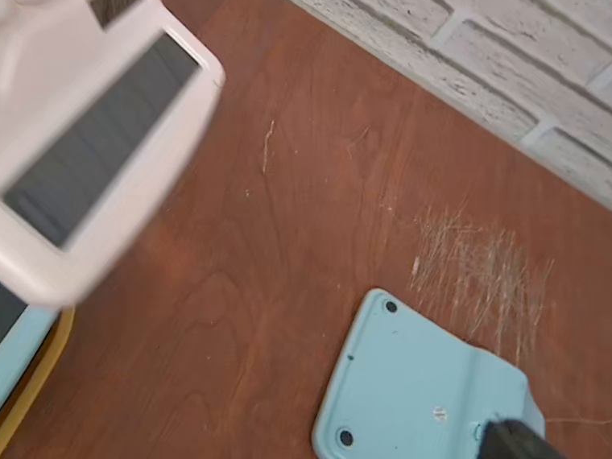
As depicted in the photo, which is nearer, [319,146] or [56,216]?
[56,216]

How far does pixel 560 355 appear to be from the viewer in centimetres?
49.1

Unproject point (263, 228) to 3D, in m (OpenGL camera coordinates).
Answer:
(-0.034, 0.002, -0.403)

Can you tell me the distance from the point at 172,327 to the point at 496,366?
0.223m

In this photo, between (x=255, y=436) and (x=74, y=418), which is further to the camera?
(x=255, y=436)

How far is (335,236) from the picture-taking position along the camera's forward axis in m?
0.435

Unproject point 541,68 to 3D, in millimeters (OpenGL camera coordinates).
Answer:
(238, 159, -588)

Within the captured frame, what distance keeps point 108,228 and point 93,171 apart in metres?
0.015

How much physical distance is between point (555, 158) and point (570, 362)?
24.2 centimetres

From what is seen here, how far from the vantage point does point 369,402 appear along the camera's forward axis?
1.201 ft

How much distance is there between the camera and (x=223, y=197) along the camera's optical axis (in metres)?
0.398

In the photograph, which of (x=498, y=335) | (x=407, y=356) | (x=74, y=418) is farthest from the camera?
(x=498, y=335)

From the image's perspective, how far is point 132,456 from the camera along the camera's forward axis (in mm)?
292

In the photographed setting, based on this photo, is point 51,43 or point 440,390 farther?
point 440,390

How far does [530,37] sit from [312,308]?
36.5 centimetres

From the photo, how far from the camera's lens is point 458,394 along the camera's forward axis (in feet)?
1.280

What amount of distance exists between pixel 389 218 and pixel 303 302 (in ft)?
0.396

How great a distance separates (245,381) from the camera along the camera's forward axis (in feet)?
1.131

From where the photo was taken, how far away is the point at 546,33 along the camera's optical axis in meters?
0.562

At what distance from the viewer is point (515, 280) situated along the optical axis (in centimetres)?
51.1

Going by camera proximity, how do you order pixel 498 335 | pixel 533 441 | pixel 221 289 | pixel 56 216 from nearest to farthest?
pixel 533 441 → pixel 56 216 → pixel 221 289 → pixel 498 335

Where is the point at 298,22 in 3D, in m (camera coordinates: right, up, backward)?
(-0.010, 0.195, -0.531)

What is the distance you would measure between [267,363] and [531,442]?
268mm
